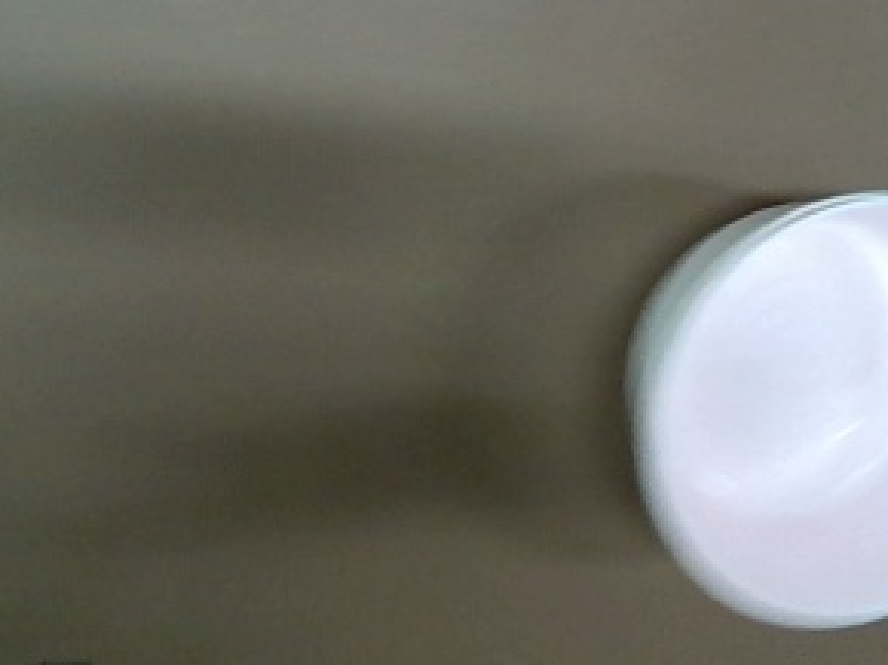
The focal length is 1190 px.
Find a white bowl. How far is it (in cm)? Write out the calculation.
Location: (846, 369)
Edge pixels: (817, 204), (886, 615)
Size in the image = √((886 - 817)² + (615 - 204)²) = 417 px
True size ≈ 12.9 cm
Distance = focal length · true size / size in the image = 1190 · 12.9 / 417 = 36.8 cm
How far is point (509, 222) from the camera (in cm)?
34.0
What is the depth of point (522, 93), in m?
0.333
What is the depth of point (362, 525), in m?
0.347
